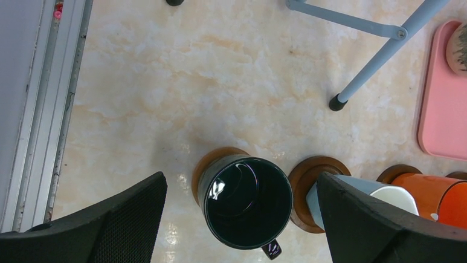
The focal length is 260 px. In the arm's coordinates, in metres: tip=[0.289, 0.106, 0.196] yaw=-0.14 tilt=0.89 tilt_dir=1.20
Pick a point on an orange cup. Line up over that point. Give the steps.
Orange cup: pixel (452, 199)
Going straight down, the gripper lands at: (201, 159)
Offset right in the image ≈ 0.342 m
Offset up in the image ≈ -0.056 m
Image right, in the arm's axes = (cos(yaw), sin(yaw)) = (cos(-0.14), sin(-0.14)) = (0.990, -0.140)
Image up, in the arm's axes = (-sin(yaw), cos(yaw)) = (0.140, 0.990)
Move = offset right × image right + offset up × image up = 0.342 × (0.990, -0.140) + (-0.056) × (0.140, 0.990) = (0.331, -0.103) m
Goal = tip + move = (0.289, 0.106) + (0.331, -0.103) = (0.620, 0.003) m
Distance to move = √(0.331² + (-0.103)²) = 0.347 m
Lined up before moving (within 0.02 m)? 0.347 ≥ 0.02, so no
